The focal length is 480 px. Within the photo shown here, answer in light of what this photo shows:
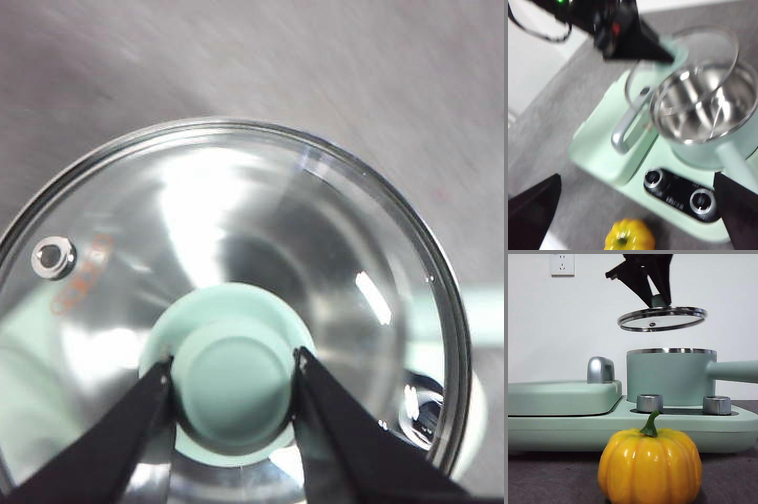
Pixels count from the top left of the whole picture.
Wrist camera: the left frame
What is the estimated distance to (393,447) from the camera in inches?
3.05

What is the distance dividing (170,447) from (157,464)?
0.41 inches

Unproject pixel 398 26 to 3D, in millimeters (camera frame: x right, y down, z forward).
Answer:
(121, -187, 403)

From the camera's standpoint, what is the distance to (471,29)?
41.3 centimetres

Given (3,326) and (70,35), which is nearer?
(3,326)

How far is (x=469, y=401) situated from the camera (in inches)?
6.27

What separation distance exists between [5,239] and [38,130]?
0.754 ft

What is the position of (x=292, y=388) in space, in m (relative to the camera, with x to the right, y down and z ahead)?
(0.009, 0.031, 0.109)

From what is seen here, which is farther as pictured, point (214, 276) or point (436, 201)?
point (436, 201)

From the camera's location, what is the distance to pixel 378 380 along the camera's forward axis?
0.159 meters

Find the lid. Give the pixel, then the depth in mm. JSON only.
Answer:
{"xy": [206, 242], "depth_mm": 156}

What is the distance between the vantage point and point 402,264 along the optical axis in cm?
16.6

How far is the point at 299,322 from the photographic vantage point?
126 mm

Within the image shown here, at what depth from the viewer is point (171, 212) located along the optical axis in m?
0.156

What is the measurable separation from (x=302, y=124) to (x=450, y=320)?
25.0cm

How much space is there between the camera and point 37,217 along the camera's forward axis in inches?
5.94

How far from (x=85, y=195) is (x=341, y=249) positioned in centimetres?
8.7

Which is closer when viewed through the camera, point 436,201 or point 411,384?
point 411,384
